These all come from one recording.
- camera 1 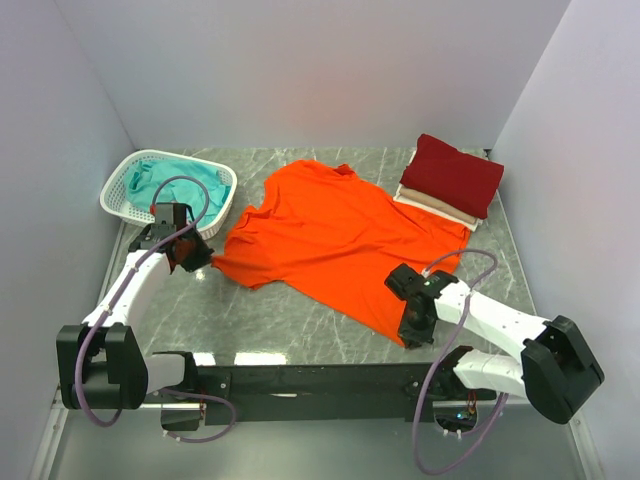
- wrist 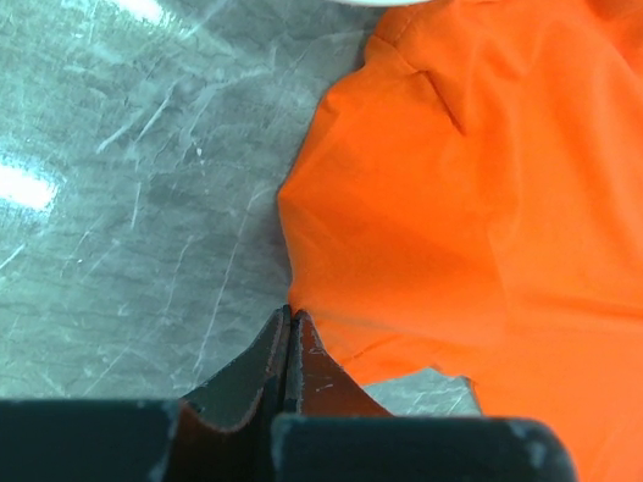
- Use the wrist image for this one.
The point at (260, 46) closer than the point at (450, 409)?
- Yes.
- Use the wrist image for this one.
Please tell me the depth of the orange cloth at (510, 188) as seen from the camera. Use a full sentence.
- The z-distance from the camera to the orange cloth at (510, 188) is 10.2 inches.
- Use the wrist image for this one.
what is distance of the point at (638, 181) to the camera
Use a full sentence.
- The point at (638, 181) appears at a camera distance of 11.8 inches.
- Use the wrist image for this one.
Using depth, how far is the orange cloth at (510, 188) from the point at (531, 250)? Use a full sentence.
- The straight-line distance between the orange cloth at (510, 188) and the point at (531, 250) is 1.9 inches.
